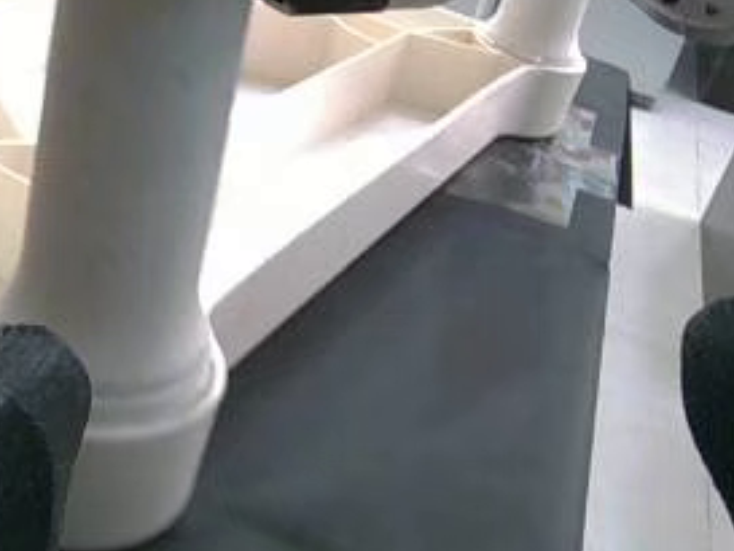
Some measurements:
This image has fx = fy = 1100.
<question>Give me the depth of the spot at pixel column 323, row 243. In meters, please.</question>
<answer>around 0.338 m</answer>
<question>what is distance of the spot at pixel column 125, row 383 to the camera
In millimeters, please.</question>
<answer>around 228 mm</answer>
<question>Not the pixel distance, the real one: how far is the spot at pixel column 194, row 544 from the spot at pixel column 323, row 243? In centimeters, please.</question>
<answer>around 11.4 cm</answer>
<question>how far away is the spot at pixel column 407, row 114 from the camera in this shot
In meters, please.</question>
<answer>around 0.508 m</answer>
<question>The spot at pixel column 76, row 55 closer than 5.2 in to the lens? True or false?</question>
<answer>false</answer>
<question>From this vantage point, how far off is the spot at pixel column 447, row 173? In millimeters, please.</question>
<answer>around 457 mm</answer>
